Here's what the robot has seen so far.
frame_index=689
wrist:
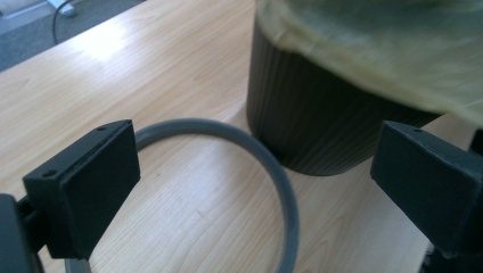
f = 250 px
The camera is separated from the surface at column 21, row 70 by 37.5 cm.
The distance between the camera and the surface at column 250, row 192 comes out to 31.5 cm.
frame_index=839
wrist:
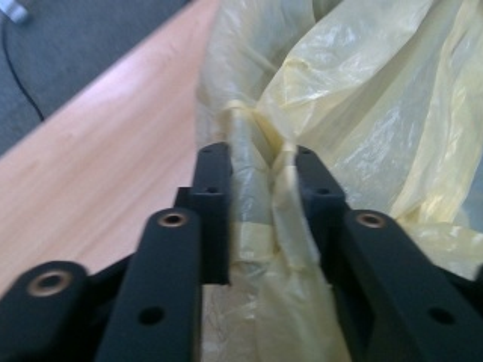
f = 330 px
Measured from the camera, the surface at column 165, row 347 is 4.6 cm away.
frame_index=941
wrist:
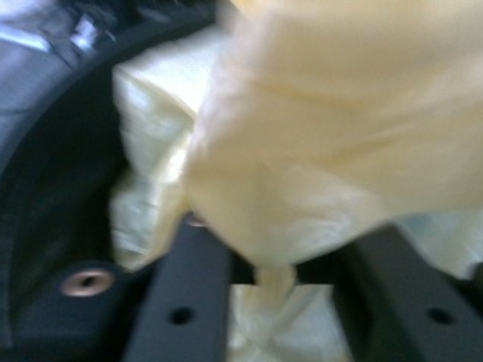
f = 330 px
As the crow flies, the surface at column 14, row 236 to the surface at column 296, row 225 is 12.1 cm.
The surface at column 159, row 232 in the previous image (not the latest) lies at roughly 7.3 cm from the camera.
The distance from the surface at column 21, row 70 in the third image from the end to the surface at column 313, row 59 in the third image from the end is 43.8 cm.
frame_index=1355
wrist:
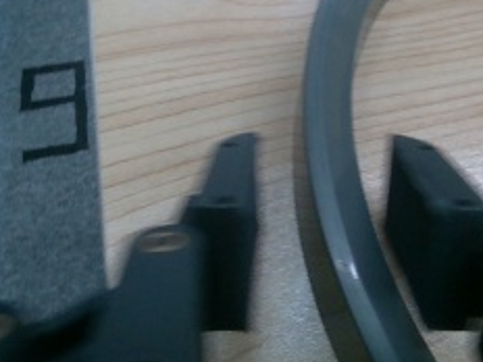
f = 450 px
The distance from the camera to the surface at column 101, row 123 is 12.7 cm.
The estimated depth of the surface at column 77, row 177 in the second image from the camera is 38.7 cm.
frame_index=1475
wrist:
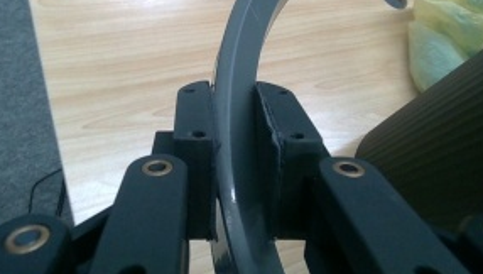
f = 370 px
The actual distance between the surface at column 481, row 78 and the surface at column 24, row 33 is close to 116.0 cm.
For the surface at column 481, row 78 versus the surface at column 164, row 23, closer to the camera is the surface at column 481, row 78.
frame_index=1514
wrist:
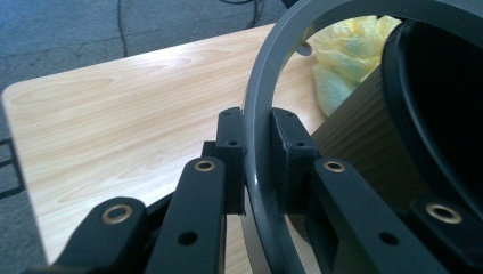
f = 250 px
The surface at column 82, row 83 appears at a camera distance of 40.0 cm.
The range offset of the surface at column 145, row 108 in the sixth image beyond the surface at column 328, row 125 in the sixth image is 10.8 cm.
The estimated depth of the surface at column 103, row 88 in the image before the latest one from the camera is 39.6 cm.
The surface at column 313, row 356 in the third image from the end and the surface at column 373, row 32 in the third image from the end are 9.6 cm apart.
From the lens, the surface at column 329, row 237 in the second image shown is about 8.7 cm away.
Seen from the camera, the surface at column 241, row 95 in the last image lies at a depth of 46.6 cm.
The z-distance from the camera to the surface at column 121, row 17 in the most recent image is 127.9 cm.
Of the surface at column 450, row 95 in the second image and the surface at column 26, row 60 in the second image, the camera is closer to the surface at column 450, row 95 in the second image.
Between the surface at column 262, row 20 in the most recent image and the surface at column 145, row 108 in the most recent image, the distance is 136.4 cm.
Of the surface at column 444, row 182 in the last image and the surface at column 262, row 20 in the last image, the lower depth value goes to the surface at column 444, row 182 in the last image.
